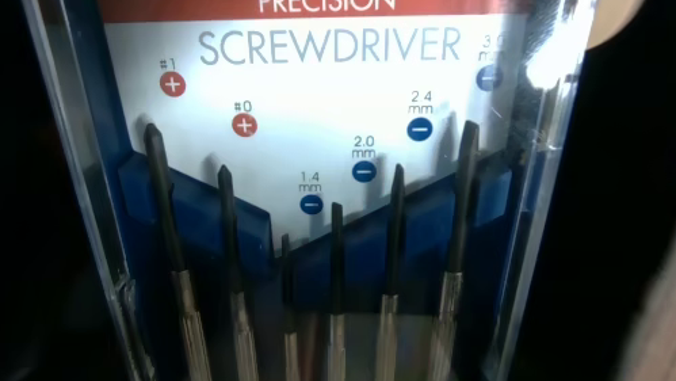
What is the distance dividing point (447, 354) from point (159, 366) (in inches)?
2.33

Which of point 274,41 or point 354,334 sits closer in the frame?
point 274,41

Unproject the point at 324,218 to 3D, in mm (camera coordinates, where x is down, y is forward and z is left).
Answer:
(5, 79, 2)

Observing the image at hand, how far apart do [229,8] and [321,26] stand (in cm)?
1.4

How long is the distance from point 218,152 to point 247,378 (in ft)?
0.165

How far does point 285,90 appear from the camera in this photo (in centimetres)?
7.1

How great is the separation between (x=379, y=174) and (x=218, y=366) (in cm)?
5.4

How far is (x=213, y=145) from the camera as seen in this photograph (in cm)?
7.4

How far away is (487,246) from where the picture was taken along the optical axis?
0.080 meters

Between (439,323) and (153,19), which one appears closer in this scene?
(153,19)

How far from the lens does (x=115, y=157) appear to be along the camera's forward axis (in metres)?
0.073

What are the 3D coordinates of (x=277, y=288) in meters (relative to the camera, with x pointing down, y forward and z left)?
(0.019, 0.085, 0.012)

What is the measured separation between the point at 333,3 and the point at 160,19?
0.089 feet

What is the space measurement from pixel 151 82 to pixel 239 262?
0.035 meters

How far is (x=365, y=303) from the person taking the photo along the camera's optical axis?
0.085 meters

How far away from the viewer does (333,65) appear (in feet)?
0.228

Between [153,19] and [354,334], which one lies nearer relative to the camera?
[153,19]

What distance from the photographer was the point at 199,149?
0.244ft

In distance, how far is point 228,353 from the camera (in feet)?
0.298

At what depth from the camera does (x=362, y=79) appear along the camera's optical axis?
0.231 ft

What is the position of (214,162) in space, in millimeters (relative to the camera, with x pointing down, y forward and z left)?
(-5, 75, 21)
